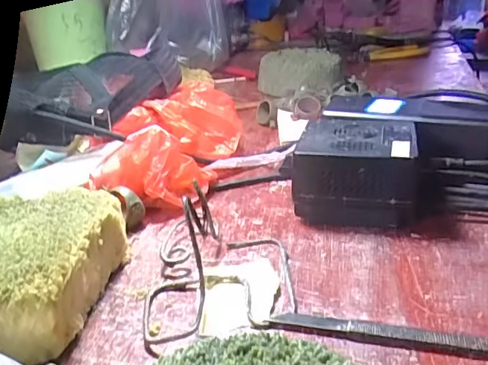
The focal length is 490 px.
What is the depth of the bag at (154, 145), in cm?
38.4
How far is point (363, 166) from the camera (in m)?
0.312
